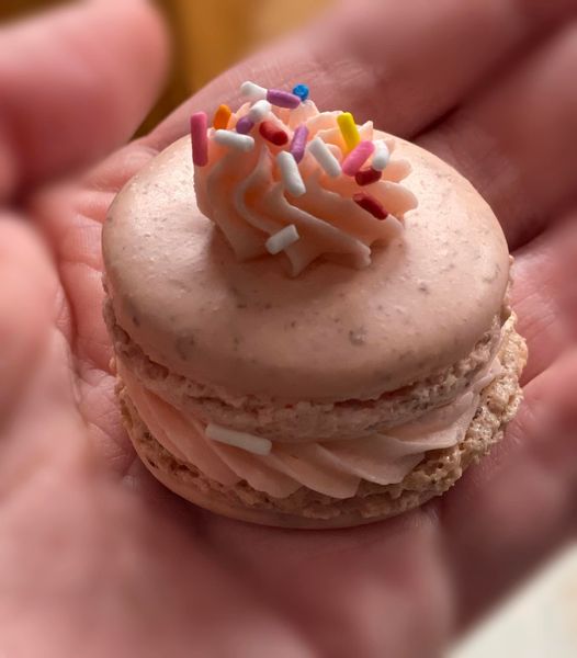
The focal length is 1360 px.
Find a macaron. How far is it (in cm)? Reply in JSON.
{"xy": [307, 318], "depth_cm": 13.7}
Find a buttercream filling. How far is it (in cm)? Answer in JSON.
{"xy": [312, 456], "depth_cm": 14.2}
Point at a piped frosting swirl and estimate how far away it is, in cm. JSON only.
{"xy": [300, 184], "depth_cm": 13.6}
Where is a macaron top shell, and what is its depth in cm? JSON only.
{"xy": [304, 308], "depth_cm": 13.8}
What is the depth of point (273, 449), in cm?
14.3
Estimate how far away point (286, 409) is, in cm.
13.8
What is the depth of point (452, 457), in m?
0.149
